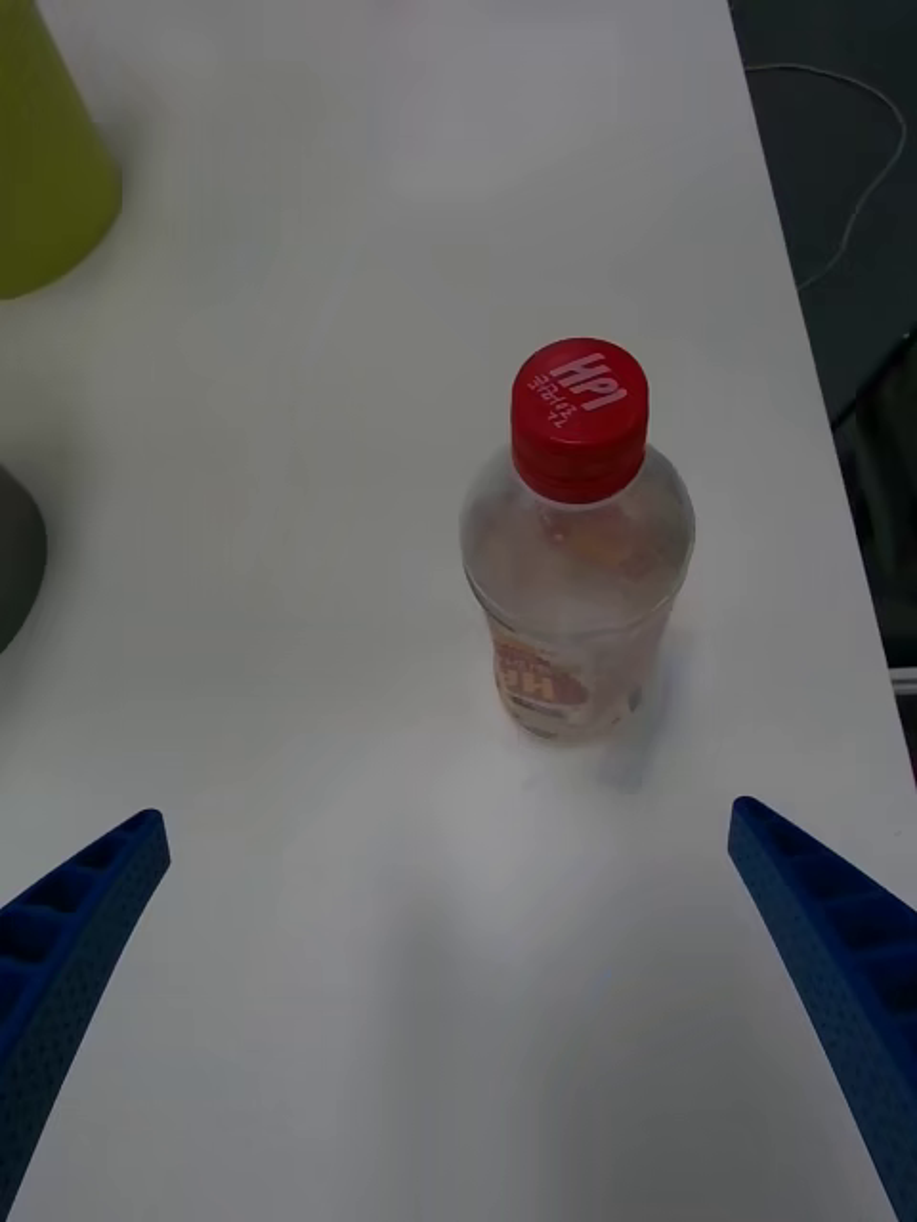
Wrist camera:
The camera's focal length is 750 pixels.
[INFO] the red cap width across (mm): 29
[INFO] camera depth of the red cap (mm): 159
